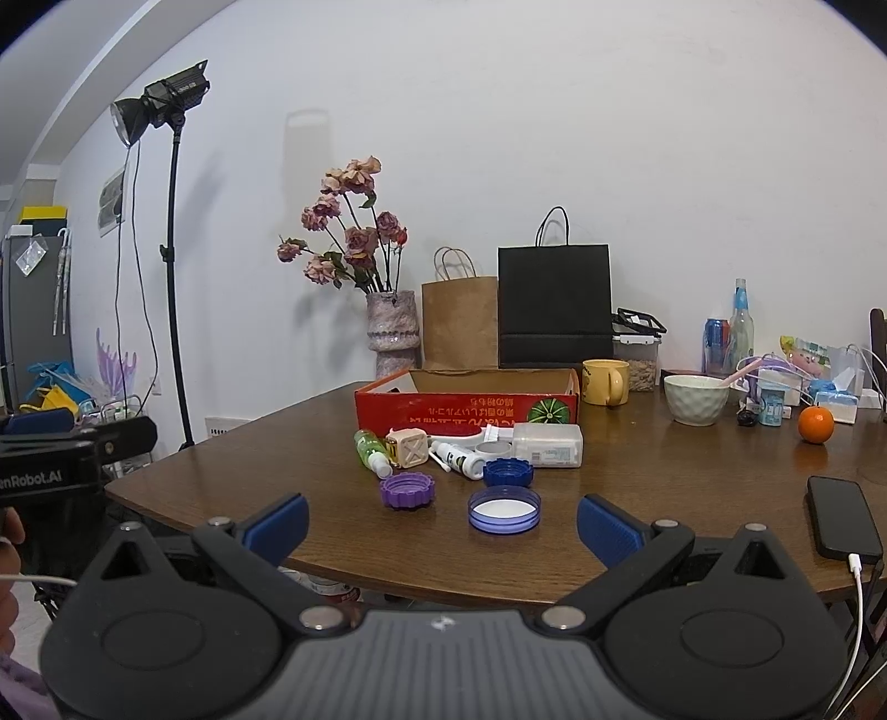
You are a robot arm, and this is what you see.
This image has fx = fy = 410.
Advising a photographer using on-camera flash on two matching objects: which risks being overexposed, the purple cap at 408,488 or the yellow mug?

the purple cap

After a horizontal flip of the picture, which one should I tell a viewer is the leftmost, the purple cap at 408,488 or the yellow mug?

the yellow mug

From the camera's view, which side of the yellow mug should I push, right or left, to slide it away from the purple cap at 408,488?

left

